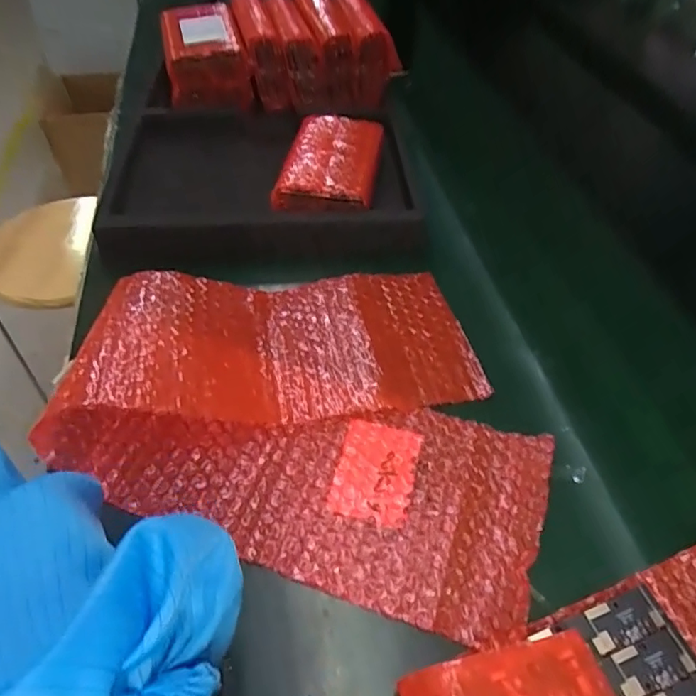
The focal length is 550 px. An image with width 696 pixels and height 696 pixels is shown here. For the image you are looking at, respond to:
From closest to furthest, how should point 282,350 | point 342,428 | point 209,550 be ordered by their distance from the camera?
point 209,550 < point 342,428 < point 282,350

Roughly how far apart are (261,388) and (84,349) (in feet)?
0.391

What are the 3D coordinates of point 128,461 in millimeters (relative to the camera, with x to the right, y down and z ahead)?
(-144, 75, 359)

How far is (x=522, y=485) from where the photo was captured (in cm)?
34.8

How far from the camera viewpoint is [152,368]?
36.0cm

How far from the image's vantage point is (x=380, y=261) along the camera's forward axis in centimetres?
51.0

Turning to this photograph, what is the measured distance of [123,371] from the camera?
0.352 meters

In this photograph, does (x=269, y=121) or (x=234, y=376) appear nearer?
(x=234, y=376)

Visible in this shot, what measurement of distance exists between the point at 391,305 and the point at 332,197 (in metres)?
0.119

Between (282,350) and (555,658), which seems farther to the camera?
(282,350)

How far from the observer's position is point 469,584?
31.0 centimetres

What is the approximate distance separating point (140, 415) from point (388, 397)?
174 millimetres

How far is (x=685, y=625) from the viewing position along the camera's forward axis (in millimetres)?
295

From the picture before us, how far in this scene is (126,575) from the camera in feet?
0.610

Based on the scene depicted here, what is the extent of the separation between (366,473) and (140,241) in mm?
289

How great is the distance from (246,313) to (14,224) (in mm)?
980

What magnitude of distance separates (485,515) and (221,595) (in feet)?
0.594

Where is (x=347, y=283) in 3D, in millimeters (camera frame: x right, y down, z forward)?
(0, -55, 463)

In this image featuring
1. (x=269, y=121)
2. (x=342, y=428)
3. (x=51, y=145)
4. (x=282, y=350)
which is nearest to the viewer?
(x=342, y=428)

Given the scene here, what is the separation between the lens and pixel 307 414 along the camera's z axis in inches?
14.90

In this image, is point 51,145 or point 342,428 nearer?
point 342,428

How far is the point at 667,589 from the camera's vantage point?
0.306 meters

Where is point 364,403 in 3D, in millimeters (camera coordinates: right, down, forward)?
(12, 39, 385)
